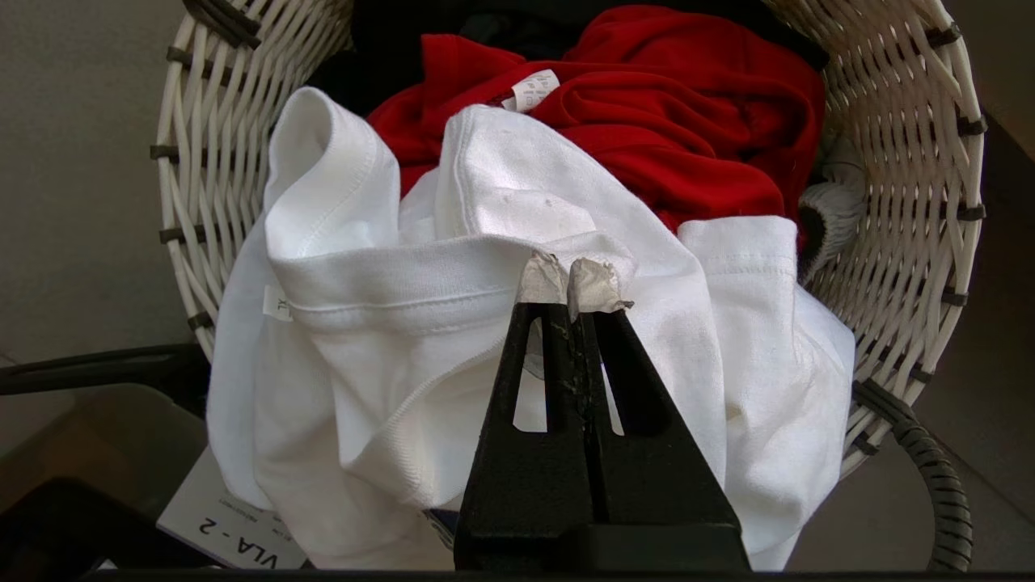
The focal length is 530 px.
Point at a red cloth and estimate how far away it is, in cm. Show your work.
Pixel: (688, 102)
Opposite edges: (422, 83), (817, 140)
Apparent size = √((817 - 422)² + (140 - 83)²) = 399 px
Real size ≈ 19.0 cm
Depth = focal length × real size / apparent size = 530 × 19.0 / 399 = 25.2 cm
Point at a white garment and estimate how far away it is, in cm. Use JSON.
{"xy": [397, 276], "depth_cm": 16.3}
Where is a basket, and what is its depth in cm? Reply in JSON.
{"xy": [249, 47], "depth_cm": 24.3}
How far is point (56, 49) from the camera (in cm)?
51.6
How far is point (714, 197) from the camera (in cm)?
22.9
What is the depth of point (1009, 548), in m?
0.689
